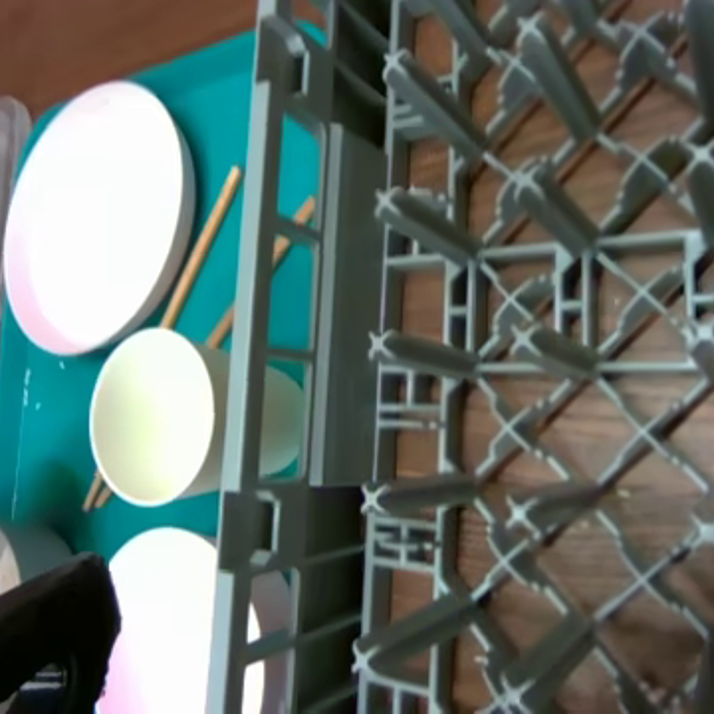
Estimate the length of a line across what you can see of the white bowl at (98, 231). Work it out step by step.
True span ~ 18.6 cm
Opposite edges: (55, 353), (144, 88)
Span in the image = sqrt((144 - 55)**2 + (353 - 88)**2) = 280 px
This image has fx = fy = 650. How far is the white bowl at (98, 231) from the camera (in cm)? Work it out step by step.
Distance from the camera = focal length * true span / span in the image = 650 * 18.6 / 280 = 43.2 cm
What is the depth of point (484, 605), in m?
0.29
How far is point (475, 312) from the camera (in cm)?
29.4
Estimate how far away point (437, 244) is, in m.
0.27
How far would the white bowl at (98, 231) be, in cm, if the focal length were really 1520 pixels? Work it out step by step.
Distance from the camera = focal length * true span / span in the image = 1520 * 18.6 / 280 = 101.0 cm
